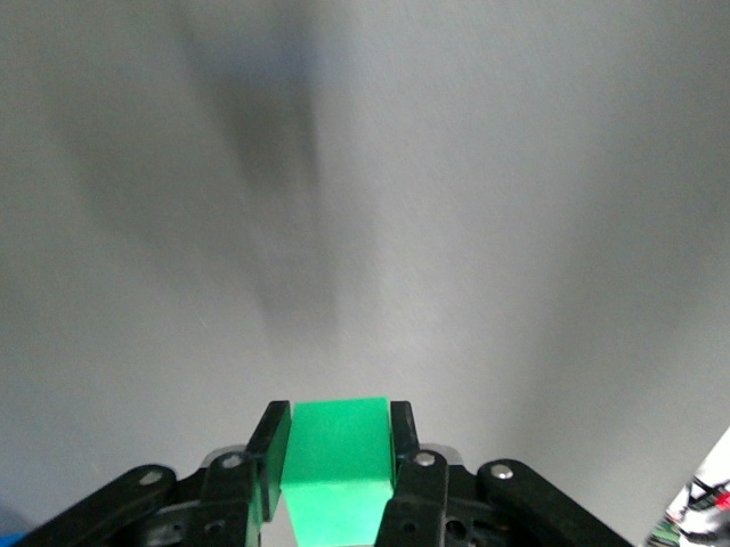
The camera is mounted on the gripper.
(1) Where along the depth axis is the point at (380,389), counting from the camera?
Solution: 316mm
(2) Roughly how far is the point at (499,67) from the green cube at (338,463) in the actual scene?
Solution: 175mm
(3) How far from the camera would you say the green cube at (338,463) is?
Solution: 135mm
